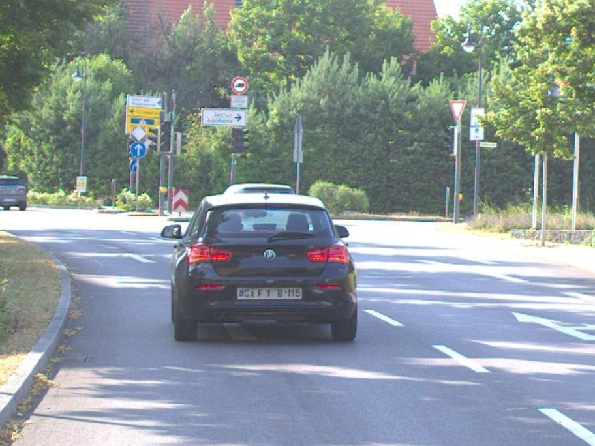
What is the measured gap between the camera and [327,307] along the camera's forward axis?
20889 mm

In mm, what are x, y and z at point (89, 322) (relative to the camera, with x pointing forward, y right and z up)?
(24463, -2260, -1075)

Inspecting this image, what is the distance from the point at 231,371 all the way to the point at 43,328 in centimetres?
373

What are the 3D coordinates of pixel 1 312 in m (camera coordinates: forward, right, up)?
(20.27, -2.67, -0.80)

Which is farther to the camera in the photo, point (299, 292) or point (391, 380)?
point (299, 292)

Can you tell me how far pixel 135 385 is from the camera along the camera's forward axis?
56.1ft

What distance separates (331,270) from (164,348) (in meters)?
1.72

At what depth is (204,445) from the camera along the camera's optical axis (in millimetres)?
13209

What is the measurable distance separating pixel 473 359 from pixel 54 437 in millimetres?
6768

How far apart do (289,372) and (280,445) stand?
5.05 meters

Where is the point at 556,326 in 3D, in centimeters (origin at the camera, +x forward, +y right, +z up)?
(2465, 287, -113)

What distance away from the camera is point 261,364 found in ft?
62.1

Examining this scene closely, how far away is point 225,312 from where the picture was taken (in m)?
20.7

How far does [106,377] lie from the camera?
57.9 ft

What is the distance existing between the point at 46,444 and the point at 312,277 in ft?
25.9

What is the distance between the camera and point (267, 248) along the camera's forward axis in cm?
2066

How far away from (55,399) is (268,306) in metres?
4.89

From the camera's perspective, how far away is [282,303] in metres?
20.7

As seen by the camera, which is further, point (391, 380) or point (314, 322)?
point (314, 322)

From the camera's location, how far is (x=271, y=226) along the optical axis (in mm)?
21072
